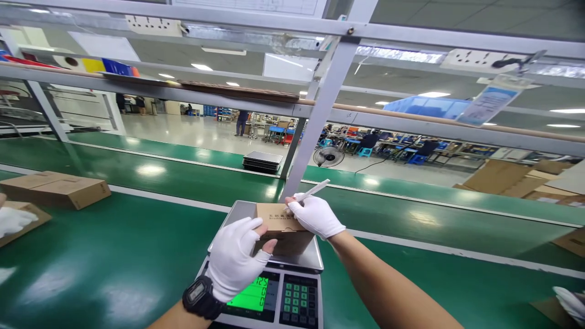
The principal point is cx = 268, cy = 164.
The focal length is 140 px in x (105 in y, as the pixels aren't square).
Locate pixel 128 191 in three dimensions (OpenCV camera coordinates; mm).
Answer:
(-606, 156, 618)

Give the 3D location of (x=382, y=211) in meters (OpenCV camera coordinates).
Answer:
(0.624, 0.346, 0.780)

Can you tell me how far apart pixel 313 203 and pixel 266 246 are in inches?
5.25

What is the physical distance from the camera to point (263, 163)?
1.011 metres

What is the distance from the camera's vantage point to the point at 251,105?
41.1cm

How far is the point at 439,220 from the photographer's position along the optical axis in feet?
2.502

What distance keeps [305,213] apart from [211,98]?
18.40 inches

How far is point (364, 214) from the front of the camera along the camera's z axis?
0.757 m

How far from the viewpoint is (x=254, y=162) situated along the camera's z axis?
103.3 cm

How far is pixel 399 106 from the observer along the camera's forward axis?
0.440 meters

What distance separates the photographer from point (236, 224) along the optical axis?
0.281 m

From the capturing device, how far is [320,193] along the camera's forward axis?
0.853 metres

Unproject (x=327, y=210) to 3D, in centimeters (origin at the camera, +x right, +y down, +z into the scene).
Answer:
(11.5, 11.9, 28.0)

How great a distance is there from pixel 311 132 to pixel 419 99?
0.311 metres

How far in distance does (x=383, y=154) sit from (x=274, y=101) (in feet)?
29.506

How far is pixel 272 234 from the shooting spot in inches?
11.25

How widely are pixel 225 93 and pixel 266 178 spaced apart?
0.752m
